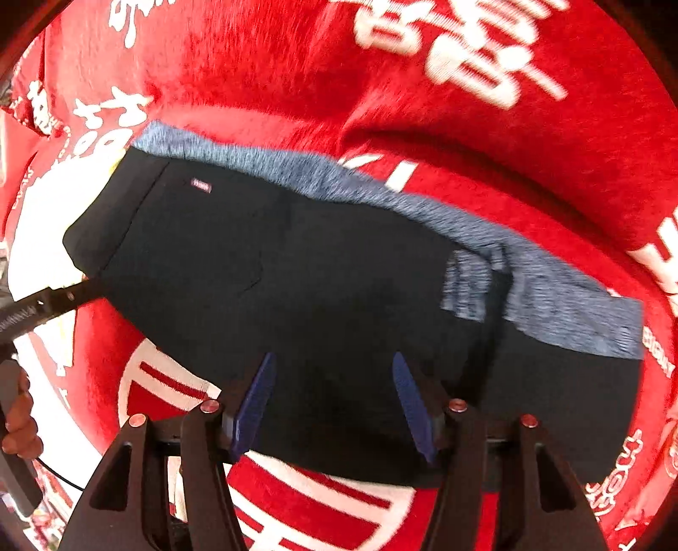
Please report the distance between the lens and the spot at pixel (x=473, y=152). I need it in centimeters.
17.7 cm
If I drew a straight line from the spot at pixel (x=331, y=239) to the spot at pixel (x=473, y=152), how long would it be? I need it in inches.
5.8 in
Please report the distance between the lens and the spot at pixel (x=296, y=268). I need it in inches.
7.2 in
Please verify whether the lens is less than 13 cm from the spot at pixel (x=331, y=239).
nope
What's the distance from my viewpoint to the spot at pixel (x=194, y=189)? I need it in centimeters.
20.4 cm
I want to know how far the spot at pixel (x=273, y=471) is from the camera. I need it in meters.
0.145 m
